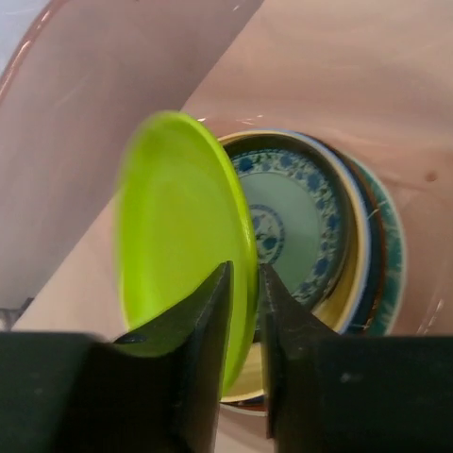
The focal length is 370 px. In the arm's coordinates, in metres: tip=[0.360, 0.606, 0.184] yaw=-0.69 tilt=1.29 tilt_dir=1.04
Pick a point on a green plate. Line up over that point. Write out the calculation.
Green plate: pixel (183, 214)
Going straight down, the gripper lands at: (323, 307)
Gap right in the picture ≈ -0.057 m
Gap up in the picture ≈ 0.047 m
Picture right, in the arm's axes = (cos(yaw), sin(yaw)) = (cos(-0.69), sin(-0.69)) = (0.771, -0.637)
Picture up, in the arm's axes = (-sin(yaw), cos(yaw)) = (0.637, 0.771)
Move = gap right × picture right + gap up × picture up = -0.057 × (0.771, -0.637) + 0.047 × (0.637, 0.771) = (-0.014, 0.073) m
Target = tip + move = (0.360, 0.606) + (-0.014, 0.073) = (0.346, 0.679) m
Distance to move = √((-0.014)² + 0.073²) = 0.074 m
Lined up to begin with (within 0.02 m)? 0.074 ≥ 0.02, so no
